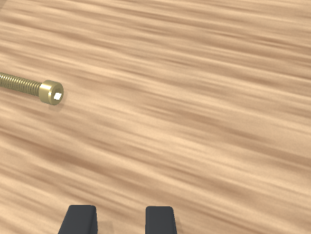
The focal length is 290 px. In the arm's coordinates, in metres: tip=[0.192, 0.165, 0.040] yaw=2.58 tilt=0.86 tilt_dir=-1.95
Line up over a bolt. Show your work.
Bolt: at (23, 85)
Going straight down, the gripper lands at: (127, 220)
Error right in the picture ≈ -0.056 m
Error up in the picture ≈ 0.067 m
Picture right, in the arm's axes = (cos(yaw), sin(yaw)) = (cos(2.58), sin(2.58)) = (-0.846, 0.533)
Picture up, in the arm's axes = (-sin(yaw), cos(yaw)) = (-0.533, -0.846)
Move = error right × picture right + error up × picture up = -0.056 × (-0.846, 0.533) + 0.067 × (-0.533, -0.846) = (0.012, -0.087) m
Goal = tip + move = (0.192, 0.165) + (0.012, -0.087) = (0.204, 0.078) m
Distance to move = √(0.012² + (-0.087)²) = 0.088 m
Lined up before the move (within 0.02 m)? 0.088 ≥ 0.02, so no
